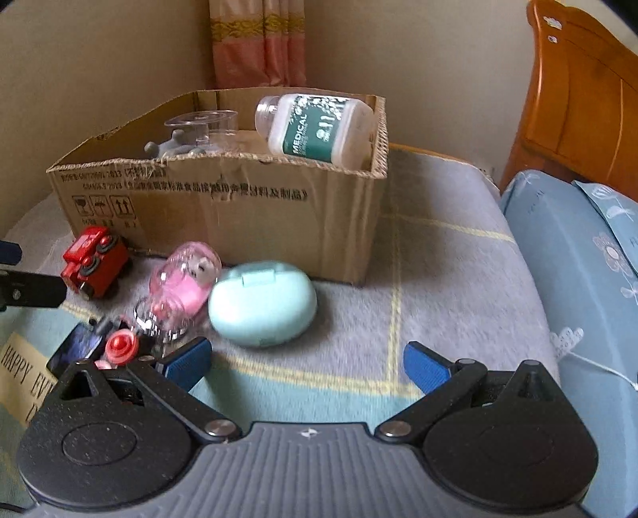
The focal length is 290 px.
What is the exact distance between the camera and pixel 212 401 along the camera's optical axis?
0.130 meters

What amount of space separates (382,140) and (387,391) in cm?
14.6

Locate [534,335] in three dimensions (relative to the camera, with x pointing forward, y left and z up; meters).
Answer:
(0.156, -0.154, -0.042)

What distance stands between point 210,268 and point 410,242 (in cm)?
14.6

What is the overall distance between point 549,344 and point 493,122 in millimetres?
951

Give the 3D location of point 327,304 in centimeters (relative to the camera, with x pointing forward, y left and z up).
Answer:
(17.4, -1.1, -1.8)

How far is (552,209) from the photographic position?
0.500m

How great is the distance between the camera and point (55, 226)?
0.227 m

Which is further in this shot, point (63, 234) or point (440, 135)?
point (440, 135)

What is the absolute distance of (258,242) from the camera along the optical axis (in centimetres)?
16.8

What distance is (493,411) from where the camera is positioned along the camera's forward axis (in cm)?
5.3

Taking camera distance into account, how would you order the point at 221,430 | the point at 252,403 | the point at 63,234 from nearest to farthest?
1. the point at 221,430
2. the point at 252,403
3. the point at 63,234

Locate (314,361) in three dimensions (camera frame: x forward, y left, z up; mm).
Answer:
(148, -3, -45)

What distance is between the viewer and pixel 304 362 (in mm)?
148

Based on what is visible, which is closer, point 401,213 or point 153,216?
point 153,216

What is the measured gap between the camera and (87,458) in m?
0.036

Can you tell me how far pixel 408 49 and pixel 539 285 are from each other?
0.777m

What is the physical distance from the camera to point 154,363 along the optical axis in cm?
9.1

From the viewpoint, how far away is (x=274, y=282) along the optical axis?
15.6 centimetres

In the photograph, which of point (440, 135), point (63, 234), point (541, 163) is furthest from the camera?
point (440, 135)

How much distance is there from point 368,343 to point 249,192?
102mm

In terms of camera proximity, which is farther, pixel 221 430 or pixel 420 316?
pixel 420 316

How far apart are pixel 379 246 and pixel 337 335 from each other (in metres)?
0.084
